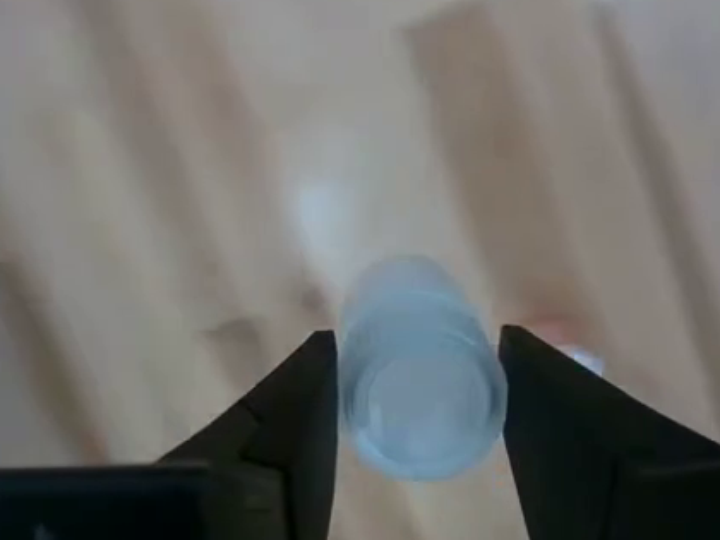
Question: How far into the scene is the point at (47,302), counting from the camera, in m?
Answer: 0.342

Question: At what distance from the camera does the point at (712,280) appear, in m?
Answer: 0.279

Question: Any idea how far the point at (712,280) is from the point at (47,302), in m?
Answer: 0.378

Question: Range to the point at (510,525), in m?
Answer: 0.325

Question: Work out which of the point at (443,532) and the point at (640,186) is closer to the camera.
Answer: point at (640,186)

Question: Estimate the camera's range to the point at (684,294). I need it in m.
Answer: 0.282

Question: Along the viewing direction, how far away is the point at (182,31), in m?
Answer: 0.294

